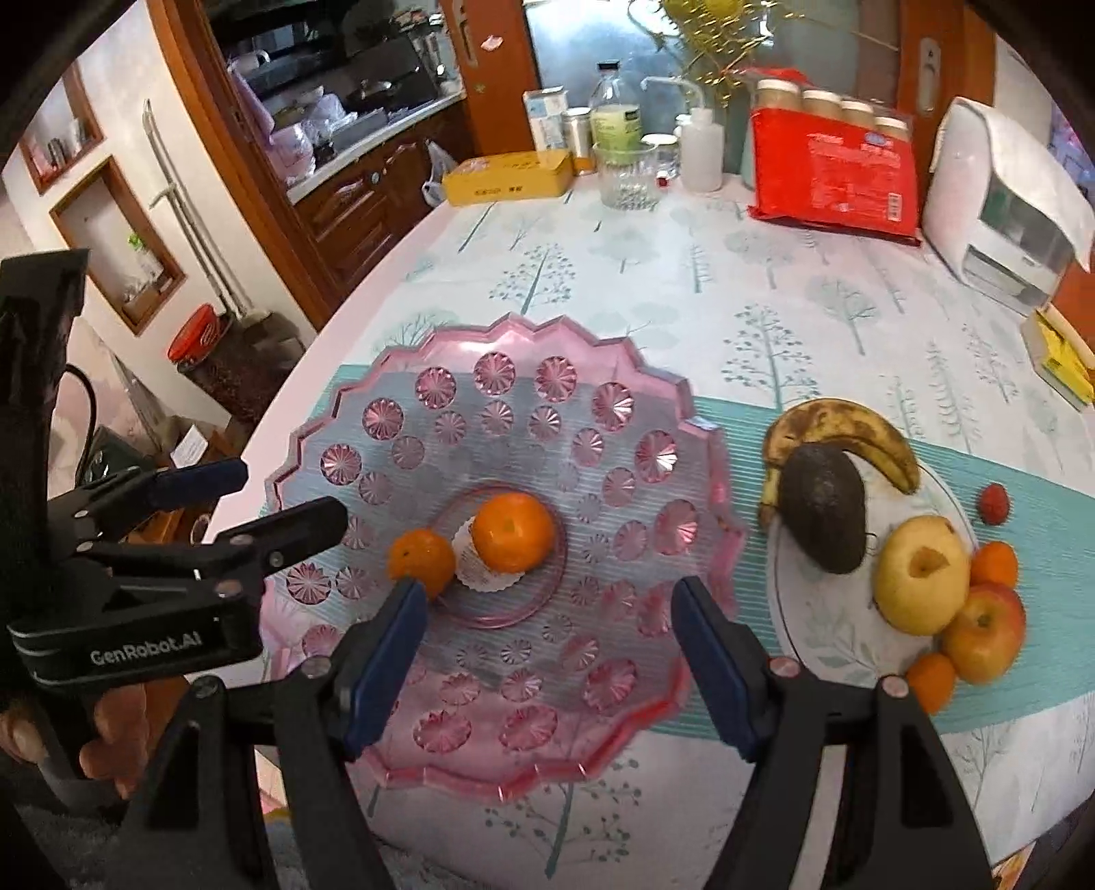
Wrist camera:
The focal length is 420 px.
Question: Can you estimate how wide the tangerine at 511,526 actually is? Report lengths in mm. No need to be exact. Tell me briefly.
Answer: Maybe 46 mm.

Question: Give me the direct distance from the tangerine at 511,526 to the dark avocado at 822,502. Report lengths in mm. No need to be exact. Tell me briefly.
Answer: Just about 174 mm.

